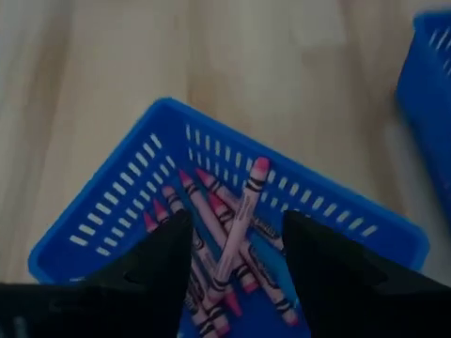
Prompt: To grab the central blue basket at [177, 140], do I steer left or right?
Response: Left.

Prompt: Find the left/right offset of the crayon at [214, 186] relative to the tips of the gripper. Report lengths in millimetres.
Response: 11 mm left.

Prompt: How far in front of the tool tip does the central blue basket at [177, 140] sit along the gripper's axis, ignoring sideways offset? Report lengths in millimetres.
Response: 89 mm.

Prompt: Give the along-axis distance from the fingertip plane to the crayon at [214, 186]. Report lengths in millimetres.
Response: 88 mm.

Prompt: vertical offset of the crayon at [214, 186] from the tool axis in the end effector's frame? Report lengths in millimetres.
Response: 22 mm down.

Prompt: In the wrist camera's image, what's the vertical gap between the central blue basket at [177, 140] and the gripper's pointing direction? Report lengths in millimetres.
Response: 9 mm up.

